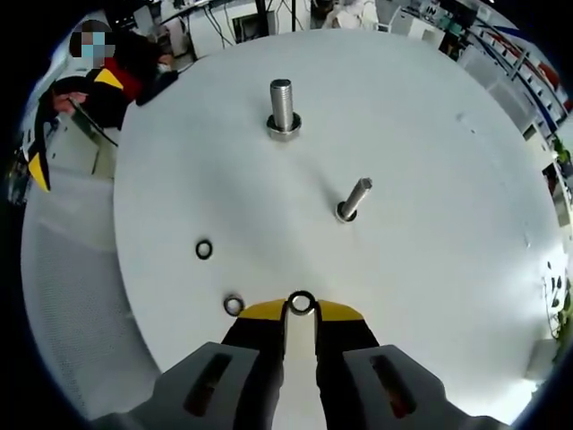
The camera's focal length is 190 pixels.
1. distance from camera to the point at (x=150, y=163)?
1: 12.4 inches 2: 4.6 inches 3: 7.6 inches 4: 2.8 inches
3
2. Need to know if the point at (x=380, y=144) is further from the camera than the point at (x=149, y=270).
1: No 2: Yes
2
3. Which lies at a shorter distance from the camera: the point at (x=157, y=260) or the point at (x=369, y=68)?
1: the point at (x=369, y=68) 2: the point at (x=157, y=260)
2
4. Distance of the point at (x=157, y=260) relative to the point at (x=188, y=147)?
1: 2.1 inches 2: 3.3 inches 3: 5.4 inches
3
5. what is distance of the point at (x=204, y=128) to the camera
1: 15.5 inches 2: 8.0 inches
2
6. Depth estimate for the point at (x=188, y=147), please.
1: 19.4 inches 2: 30.9 inches 3: 7.7 inches 4: 12.2 inches
3
